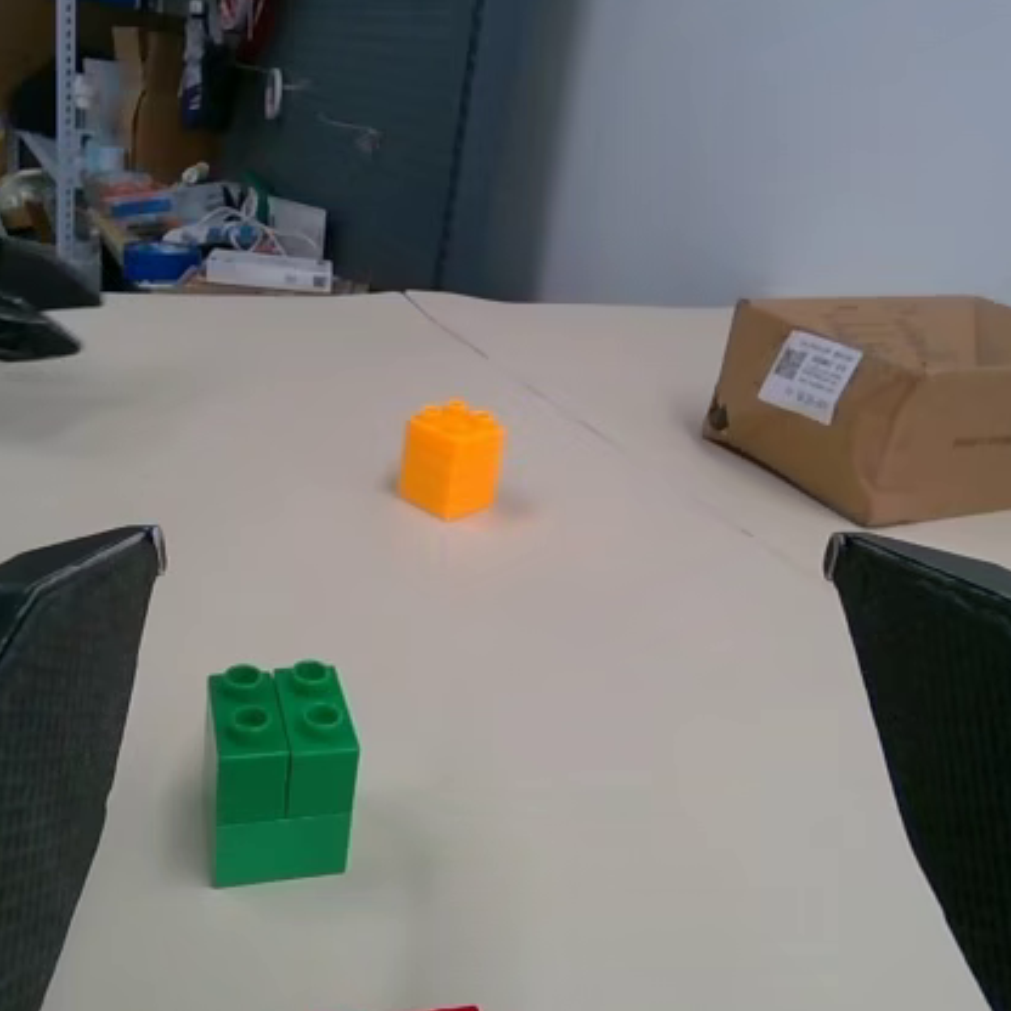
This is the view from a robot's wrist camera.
required jaw opening for the yellow-orange cube:
4.2 cm
